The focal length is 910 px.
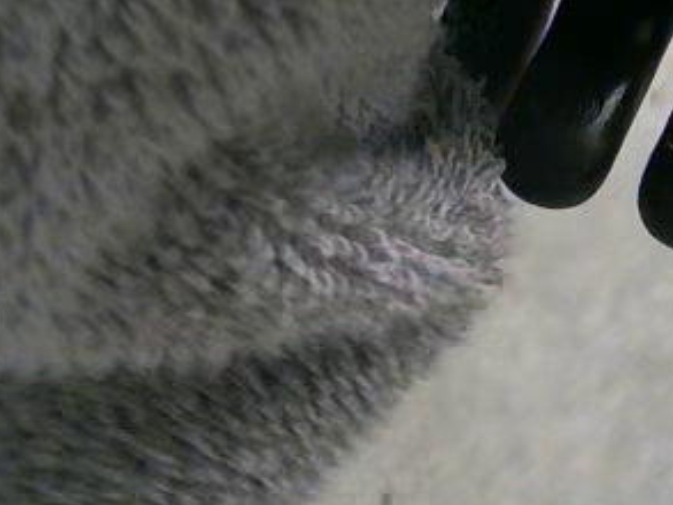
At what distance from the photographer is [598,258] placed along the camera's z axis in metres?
0.65

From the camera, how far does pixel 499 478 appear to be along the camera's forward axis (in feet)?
1.97

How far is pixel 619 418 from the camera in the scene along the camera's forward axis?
24.66 inches

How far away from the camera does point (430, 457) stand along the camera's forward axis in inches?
23.36

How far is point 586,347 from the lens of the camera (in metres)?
0.63

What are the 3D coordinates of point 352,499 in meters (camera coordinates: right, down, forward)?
(0.011, 0.157, 0.582)

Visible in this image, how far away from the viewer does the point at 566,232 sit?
646mm

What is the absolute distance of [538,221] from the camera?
644 mm

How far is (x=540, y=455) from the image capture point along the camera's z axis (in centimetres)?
60.9
